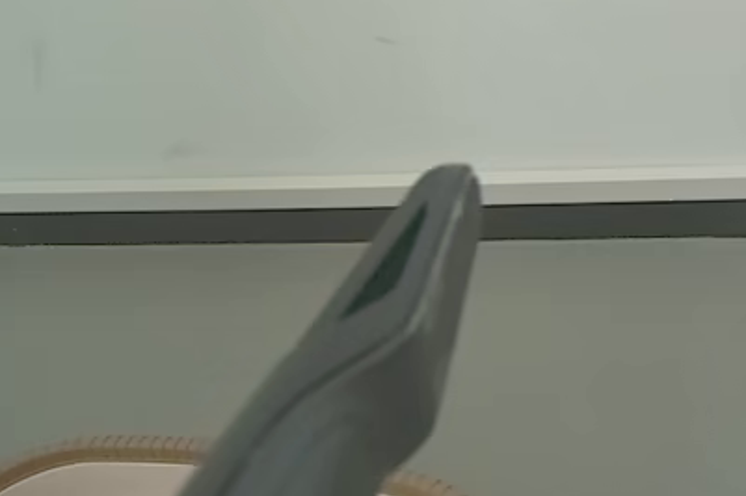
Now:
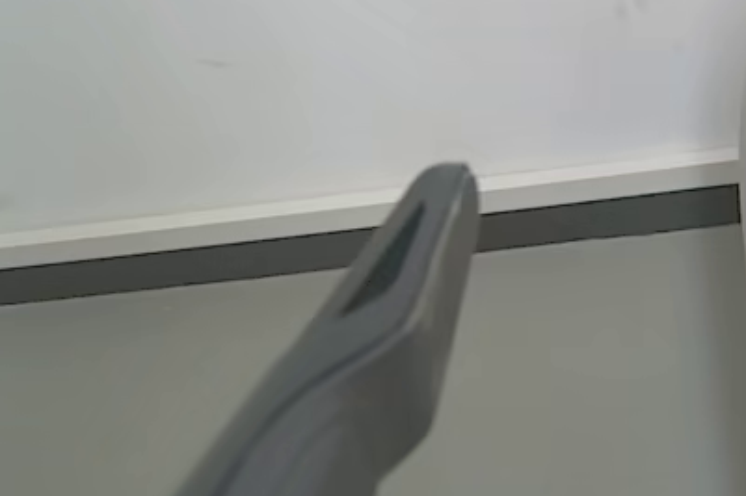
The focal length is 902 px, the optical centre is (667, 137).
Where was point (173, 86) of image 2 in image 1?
[349, 58]
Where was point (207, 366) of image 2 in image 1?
hidden
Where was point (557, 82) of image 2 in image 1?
[695, 85]
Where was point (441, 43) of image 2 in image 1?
[594, 40]
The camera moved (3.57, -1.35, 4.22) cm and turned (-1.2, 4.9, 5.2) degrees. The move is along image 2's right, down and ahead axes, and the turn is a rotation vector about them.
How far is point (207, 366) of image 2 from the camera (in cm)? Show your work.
Match in image 1: hidden, so can't triangulate
Depth by eye ≈ 65.3 cm
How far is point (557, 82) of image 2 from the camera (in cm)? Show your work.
Match in image 1: (695, 85)
Lens distortion: small
Without the rotation = (695, 85) rotated by (1.2, -4.9, -5.2) degrees = (612, 67)
Parallax in x = 612 − 557 = 55 px
Pixels from centre = 612 − 667 = -55 px
Depth = (focal length × move right − pixels from centre × move ahead) / parallax = (902 × 3.57 − (-55) × 4.22) / 55 = (3220.14 − (-232.1)) / 55 = 3452.24 / 55 = 62.8 cm
